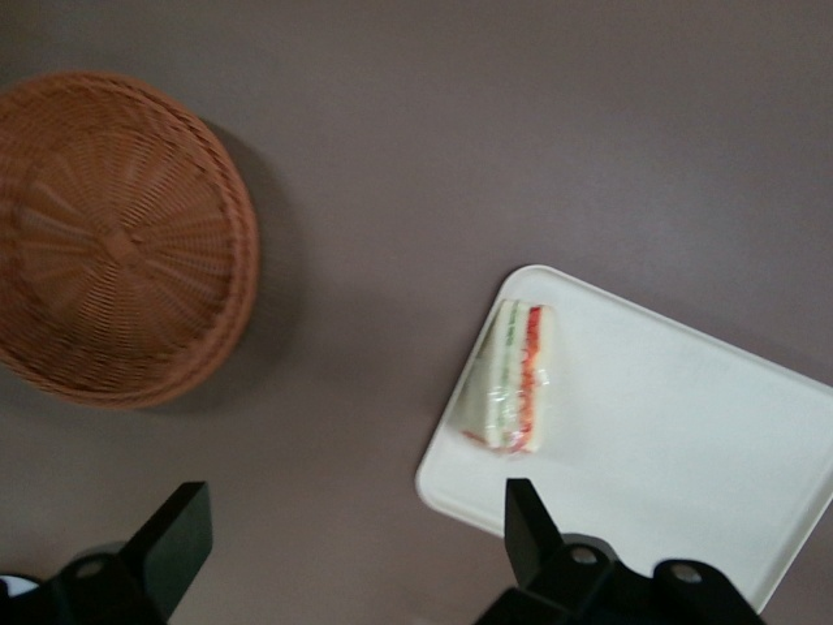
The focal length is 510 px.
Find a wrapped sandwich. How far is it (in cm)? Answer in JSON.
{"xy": [510, 379], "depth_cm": 43.5}
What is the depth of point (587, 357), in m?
0.481
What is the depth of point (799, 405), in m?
0.477
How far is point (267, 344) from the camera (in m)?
0.501
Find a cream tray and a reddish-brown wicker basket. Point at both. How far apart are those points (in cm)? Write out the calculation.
Cream tray: pixel (677, 444), depth ~ 48.9 cm
Reddish-brown wicker basket: pixel (112, 235), depth ~ 47.5 cm
Gap across the image ~ 57.8 cm
Depth gap = 48.9 - 47.5 = 1.4 cm
Distance = sqrt(gap across the image**2 + depth gap**2) = sqrt(57.8**2 + 1.4**2) = 57.8 cm
